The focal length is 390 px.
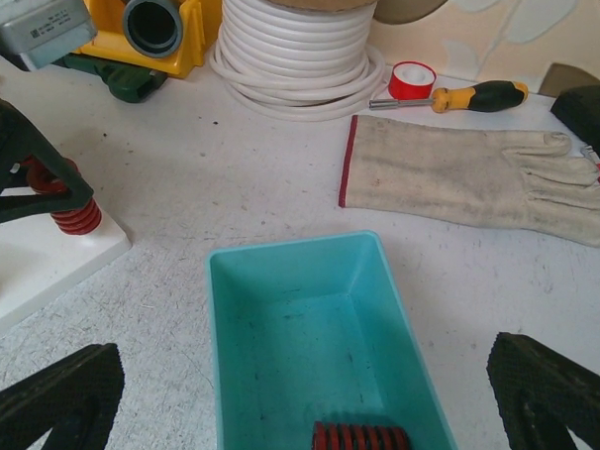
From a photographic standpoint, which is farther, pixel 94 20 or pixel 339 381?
pixel 94 20

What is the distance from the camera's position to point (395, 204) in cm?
33.5

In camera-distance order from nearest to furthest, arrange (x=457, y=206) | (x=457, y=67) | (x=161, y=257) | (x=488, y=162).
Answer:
1. (x=161, y=257)
2. (x=457, y=206)
3. (x=488, y=162)
4. (x=457, y=67)

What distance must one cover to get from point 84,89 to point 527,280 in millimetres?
481

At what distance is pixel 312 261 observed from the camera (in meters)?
0.253

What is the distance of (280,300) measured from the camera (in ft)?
0.934

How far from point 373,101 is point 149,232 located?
0.277m

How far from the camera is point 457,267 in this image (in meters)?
0.316

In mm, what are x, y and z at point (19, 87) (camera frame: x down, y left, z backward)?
(-152, 310, -416)

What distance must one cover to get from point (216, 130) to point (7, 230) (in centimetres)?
20.2

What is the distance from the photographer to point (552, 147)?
1.259ft

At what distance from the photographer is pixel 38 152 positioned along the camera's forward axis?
0.687 ft

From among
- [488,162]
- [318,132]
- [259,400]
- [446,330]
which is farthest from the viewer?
[318,132]

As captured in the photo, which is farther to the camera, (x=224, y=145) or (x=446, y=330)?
(x=224, y=145)

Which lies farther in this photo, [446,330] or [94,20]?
[94,20]

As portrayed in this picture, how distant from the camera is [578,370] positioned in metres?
0.070

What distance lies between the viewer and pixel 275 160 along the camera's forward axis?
376 mm

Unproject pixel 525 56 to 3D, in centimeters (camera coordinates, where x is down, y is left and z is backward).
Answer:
(-20.8, -27.8, -47.3)

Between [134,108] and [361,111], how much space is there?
24.8 cm

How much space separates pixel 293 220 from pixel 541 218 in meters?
0.209

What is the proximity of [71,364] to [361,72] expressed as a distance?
0.419m

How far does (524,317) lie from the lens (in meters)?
0.293

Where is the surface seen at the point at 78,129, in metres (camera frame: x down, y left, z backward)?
(-0.097, 0.224, -0.383)
